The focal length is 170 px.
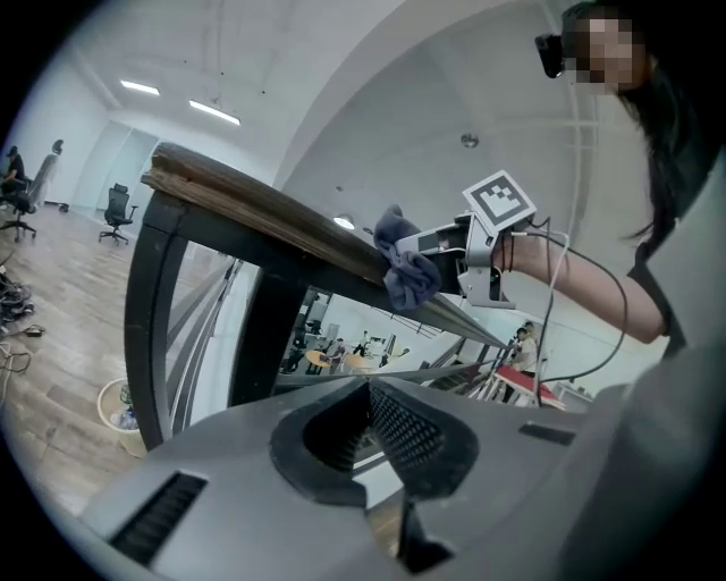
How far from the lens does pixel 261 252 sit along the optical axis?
16.7 cm

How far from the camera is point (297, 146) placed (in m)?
1.66

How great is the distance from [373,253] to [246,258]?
0.543ft

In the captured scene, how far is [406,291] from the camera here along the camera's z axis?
0.26 metres

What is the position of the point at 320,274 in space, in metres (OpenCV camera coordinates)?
(-0.061, -0.022, 0.216)

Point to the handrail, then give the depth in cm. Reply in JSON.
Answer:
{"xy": [260, 210], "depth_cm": 14.7}

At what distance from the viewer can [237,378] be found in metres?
0.19

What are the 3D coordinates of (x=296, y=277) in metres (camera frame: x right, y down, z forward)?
(-0.087, -0.017, 0.200)

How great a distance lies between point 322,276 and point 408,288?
129 millimetres

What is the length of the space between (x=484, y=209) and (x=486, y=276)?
0.276 ft

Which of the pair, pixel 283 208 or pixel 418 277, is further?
pixel 418 277

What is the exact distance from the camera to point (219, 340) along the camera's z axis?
47.55 inches

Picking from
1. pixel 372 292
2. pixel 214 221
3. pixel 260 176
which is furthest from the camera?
pixel 260 176

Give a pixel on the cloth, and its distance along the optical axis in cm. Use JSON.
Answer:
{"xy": [404, 269], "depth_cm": 23.3}

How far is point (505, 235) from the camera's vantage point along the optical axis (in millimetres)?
179

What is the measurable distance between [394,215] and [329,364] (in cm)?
668.3

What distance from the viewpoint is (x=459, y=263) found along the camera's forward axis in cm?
23.0

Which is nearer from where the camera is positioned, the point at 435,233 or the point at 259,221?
the point at 259,221

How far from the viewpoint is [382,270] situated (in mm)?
265
